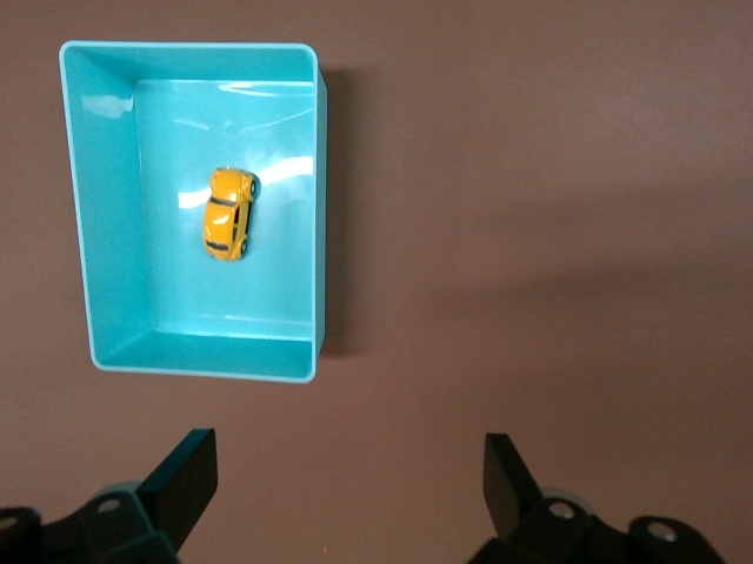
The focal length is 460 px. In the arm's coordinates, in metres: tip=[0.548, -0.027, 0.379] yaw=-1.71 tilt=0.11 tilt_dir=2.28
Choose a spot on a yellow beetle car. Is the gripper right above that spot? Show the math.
Yellow beetle car: at (233, 187)
Going straight down, the gripper lands at: (395, 285)
Offset right in the picture ≈ -0.174 m
Offset up in the picture ≈ 0.115 m
Picture right, in the arm's axes = (cos(yaw), sin(yaw)) = (cos(-1.71), sin(-1.71)) = (-0.139, -0.990)
Picture up, in the arm's axes = (-sin(yaw), cos(yaw)) = (0.990, -0.139)
Move = offset right * picture right + offset up * picture up = -0.174 * (-0.139, -0.990) + 0.115 * (0.990, -0.139) = (0.138, 0.156) m
Goal = tip + move = (0.548, -0.027) + (0.138, 0.156) = (0.686, 0.129) m
Distance to move = sqrt(0.138^2 + 0.156^2) = 0.208 m
Lined up (within 0.02 m)? 0.208 >= 0.02, so no
